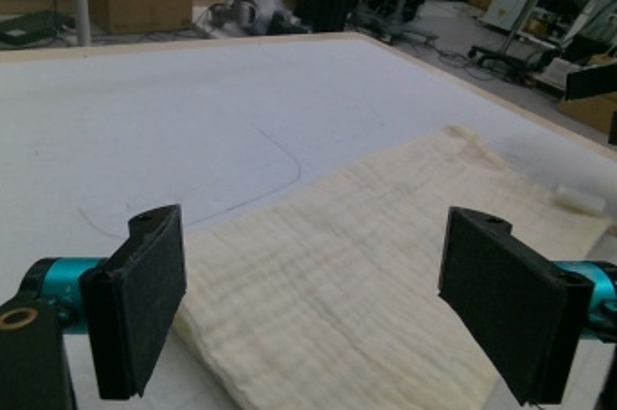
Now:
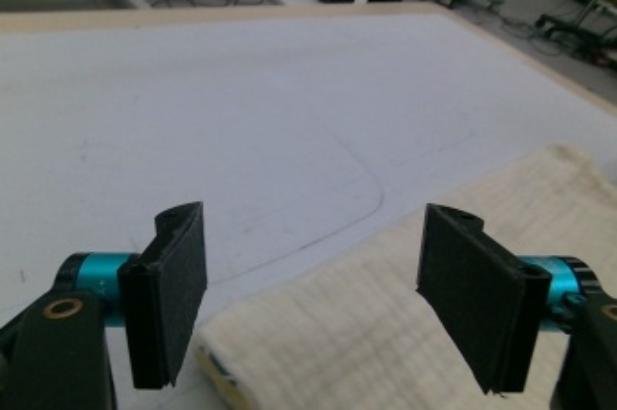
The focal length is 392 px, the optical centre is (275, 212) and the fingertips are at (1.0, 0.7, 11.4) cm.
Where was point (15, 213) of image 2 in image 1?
out of view
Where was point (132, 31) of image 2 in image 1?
[80, 60]
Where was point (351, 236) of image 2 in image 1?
[271, 200]
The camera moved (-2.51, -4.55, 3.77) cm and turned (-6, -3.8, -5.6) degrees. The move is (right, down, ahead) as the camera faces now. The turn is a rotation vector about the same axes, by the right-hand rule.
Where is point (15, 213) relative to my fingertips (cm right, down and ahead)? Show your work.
Same point in image 1: out of view, so can't triangulate
Depth ≈ 16.9 cm
Right of the camera = (x − centre x) × depth ÷ focal length = (15 − 275) × 16.9 ÷ 392 = -11.2 cm
Down from the camera = (y − centre y) × depth ÷ focal length = (213 − 212) × 16.9 ÷ 392 = 0.0 cm
Offset = (right, down, depth) − fingertips = (-11.2, 0.0, 16.9) − (1.0, 0.7, 11.4) = (-12.2, -0.7, 5.5) cm
Is that point where the fingertips would close? no
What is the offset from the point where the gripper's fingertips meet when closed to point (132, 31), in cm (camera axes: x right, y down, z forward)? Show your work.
Same point in image 1: (80, 60)
Lens distortion: small
With the camera's turn undone = (80, 60) rotated by (6, 3.8, 5.6) degrees = (121, -2)
Shift in y = -2 − 31 = -33 px
Pixels from centre = -2 − 212 = -214 px
Depth = (focal length × move down − pixels from centre × move ahead) ÷ shift = (392 × (-4.55) − (-214) × 3.77) ÷ (-33) = (-1783.6 − (-806.78)) ÷ (-33) = -976.82 ÷ (-33) = 29.6 cm
Right of the camera ≈ -10.9 cm
Down from the camera ≈ -13.8 cm
Offset = (right, down, depth) − fingertips = (-10.9, -13.8, 29.6) − (1.0, 0.7, 11.4) = (-11.9, -14.5, 18.2) cm
Is that point where the fingertips would close? no
